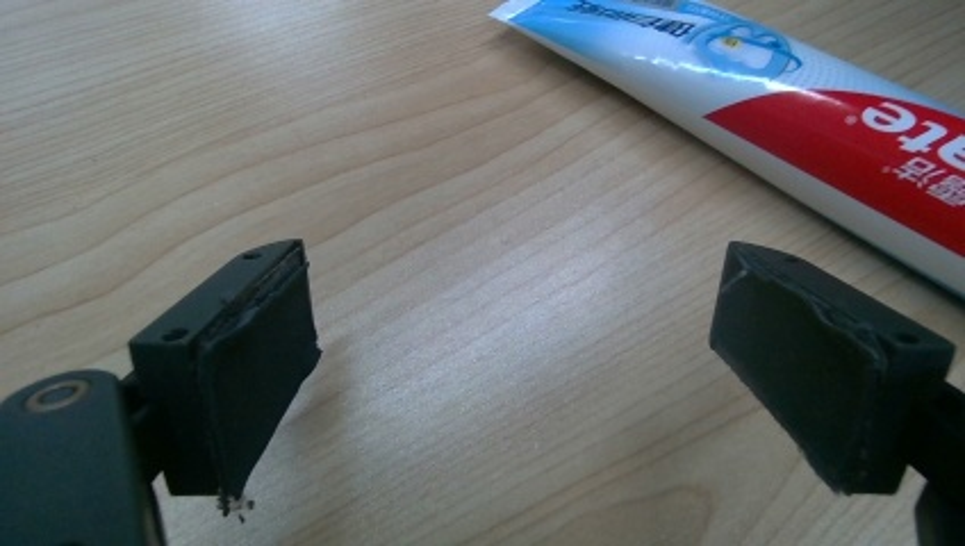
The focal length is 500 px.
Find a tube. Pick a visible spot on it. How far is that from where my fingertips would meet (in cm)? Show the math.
Where the fingertips would meet: pixel (526, 282), depth ≈ 11.2 cm
Tube: pixel (797, 103), depth ≈ 13.0 cm
Forward = object depth − fingertip depth = 13.0 − 11.2 = 1.8 cm
Right of the fingertips ≈ 7.4 cm
Down from the fingertips ≈ -4.7 cm
Distance = √(forward² + right² + down²) = √(1.8² + 7.4² + (-4.7)²) = 8.9 cm
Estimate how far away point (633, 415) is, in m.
0.117
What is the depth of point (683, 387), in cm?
12.1
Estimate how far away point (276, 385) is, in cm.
8.3
